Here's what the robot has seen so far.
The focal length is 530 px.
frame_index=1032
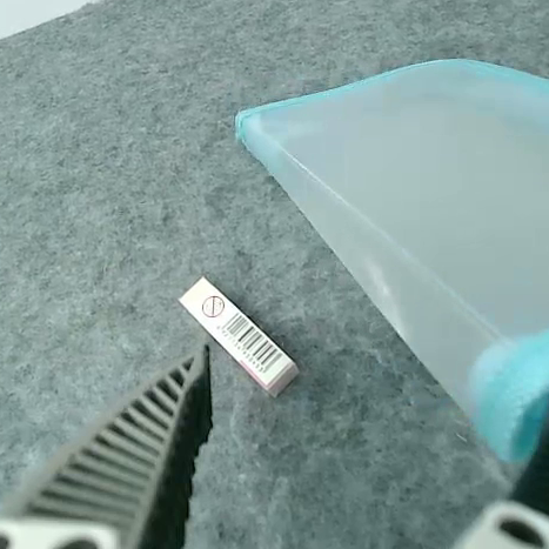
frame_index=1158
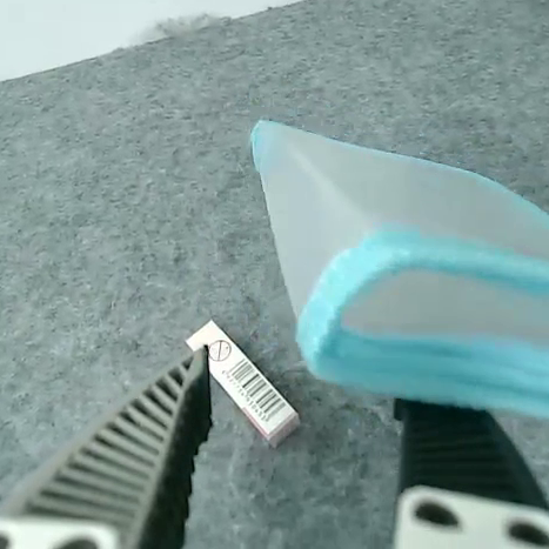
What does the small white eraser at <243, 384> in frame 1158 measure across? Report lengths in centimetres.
1.7 cm
